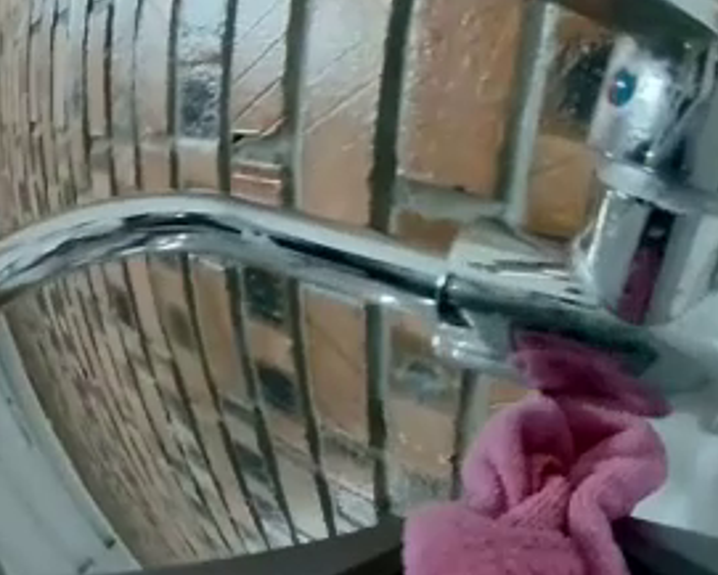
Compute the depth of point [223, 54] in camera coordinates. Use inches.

About 10 inches

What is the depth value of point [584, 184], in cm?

About 14 centimeters

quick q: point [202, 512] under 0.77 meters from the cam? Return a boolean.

True

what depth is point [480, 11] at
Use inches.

About 6 inches

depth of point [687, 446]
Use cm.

About 10 centimeters

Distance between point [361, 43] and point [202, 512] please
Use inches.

About 25 inches

